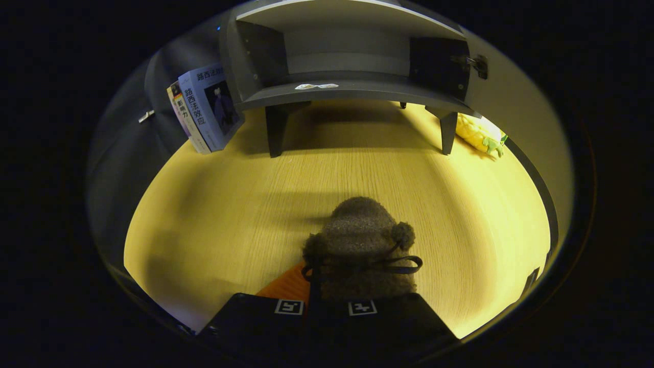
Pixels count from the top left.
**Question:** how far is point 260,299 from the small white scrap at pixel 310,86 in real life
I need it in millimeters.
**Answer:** 261 mm

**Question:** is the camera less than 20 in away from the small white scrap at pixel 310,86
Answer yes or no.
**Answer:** yes

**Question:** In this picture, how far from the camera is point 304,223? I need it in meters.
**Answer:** 0.192 m

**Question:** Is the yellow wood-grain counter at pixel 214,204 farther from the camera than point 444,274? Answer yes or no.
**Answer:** yes

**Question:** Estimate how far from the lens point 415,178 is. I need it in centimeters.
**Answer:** 23.0 cm

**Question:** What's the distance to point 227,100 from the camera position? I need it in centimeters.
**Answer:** 30.5 cm

